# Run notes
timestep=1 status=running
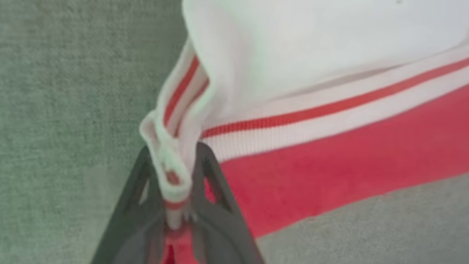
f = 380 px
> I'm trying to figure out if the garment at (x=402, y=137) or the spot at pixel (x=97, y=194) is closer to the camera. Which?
spot at pixel (x=97, y=194)
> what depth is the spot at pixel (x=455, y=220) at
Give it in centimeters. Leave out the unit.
19.5
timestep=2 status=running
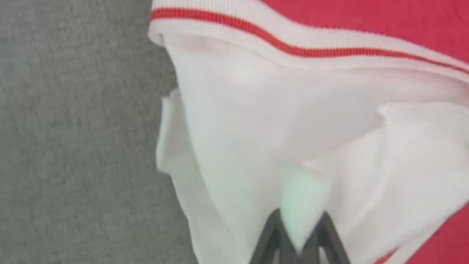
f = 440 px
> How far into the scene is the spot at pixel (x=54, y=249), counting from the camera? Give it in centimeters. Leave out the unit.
17.2
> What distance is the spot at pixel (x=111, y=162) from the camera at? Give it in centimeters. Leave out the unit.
17.5
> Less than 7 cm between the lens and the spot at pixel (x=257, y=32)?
No
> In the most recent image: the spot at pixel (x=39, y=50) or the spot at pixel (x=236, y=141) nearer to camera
spot at pixel (x=236, y=141)
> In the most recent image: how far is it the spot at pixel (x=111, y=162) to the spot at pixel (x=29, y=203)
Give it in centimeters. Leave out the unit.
3.2
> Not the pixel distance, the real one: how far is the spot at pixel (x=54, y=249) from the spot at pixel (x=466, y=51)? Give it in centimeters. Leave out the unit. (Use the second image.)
18.5
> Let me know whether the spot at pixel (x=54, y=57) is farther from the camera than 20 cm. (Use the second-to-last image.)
No
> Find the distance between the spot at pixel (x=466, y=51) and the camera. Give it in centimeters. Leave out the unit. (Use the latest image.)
18.2
